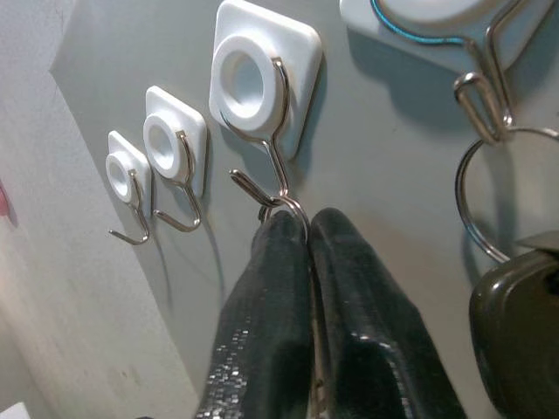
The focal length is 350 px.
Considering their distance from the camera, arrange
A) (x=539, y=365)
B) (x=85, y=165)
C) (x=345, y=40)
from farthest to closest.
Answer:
(x=85, y=165)
(x=345, y=40)
(x=539, y=365)

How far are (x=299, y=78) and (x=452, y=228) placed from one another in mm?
59

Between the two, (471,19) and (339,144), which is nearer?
(471,19)

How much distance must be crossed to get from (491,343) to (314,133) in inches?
2.89

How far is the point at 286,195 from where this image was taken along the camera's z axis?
124mm

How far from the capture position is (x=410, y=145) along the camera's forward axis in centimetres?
9.4

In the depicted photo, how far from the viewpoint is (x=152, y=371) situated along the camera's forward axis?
35.9 cm

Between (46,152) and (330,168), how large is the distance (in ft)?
1.072

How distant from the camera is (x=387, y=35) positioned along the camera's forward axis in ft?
0.267

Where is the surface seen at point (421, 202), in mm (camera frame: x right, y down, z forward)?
(38, -1, 97)

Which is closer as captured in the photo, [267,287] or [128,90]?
[267,287]

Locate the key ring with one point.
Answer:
[293, 209]

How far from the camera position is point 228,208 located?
0.158 meters

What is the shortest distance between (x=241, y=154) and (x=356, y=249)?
77 mm

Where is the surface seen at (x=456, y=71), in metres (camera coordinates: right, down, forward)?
(0.038, -0.029, 0.076)

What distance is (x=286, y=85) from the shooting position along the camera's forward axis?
103 millimetres

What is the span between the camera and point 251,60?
0.109m

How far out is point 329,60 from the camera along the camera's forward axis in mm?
100
